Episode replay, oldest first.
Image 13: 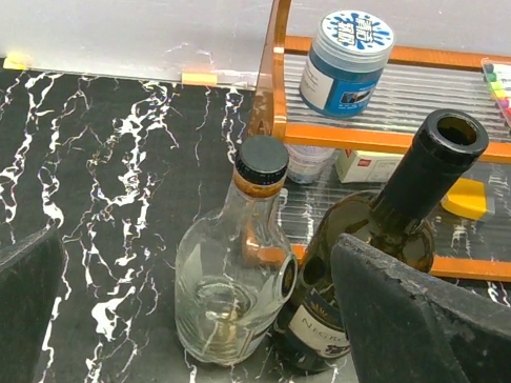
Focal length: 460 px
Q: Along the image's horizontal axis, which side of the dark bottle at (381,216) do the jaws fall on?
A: Left
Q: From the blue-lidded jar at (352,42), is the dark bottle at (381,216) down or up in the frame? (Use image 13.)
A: Down
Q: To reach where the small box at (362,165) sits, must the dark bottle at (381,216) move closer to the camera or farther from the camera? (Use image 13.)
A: Farther
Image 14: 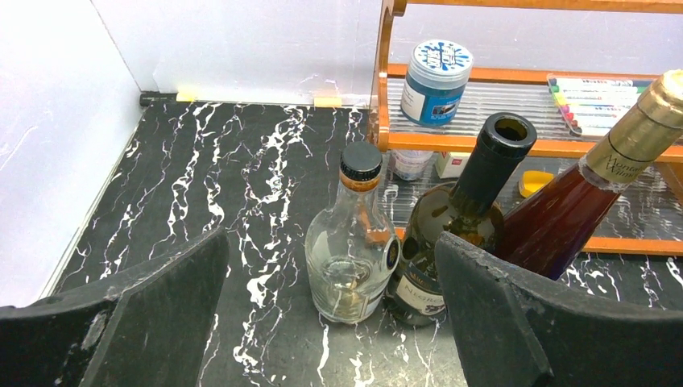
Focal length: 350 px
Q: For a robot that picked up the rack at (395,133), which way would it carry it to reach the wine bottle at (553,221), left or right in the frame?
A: Right
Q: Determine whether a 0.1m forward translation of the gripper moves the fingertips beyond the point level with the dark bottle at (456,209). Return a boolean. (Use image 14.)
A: True
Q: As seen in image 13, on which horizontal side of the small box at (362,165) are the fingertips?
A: Left
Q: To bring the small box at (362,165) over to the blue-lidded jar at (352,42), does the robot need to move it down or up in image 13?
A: Up
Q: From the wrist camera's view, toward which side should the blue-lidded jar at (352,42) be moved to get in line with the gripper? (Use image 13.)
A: Left
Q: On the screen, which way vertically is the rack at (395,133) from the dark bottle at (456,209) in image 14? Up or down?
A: Up
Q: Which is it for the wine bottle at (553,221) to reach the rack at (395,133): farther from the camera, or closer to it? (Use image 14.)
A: Farther
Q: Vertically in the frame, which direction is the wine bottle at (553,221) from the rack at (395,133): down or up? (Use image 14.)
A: Down
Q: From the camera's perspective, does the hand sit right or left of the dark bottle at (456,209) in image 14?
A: Left
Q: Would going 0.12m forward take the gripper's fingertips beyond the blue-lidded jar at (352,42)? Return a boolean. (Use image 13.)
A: False
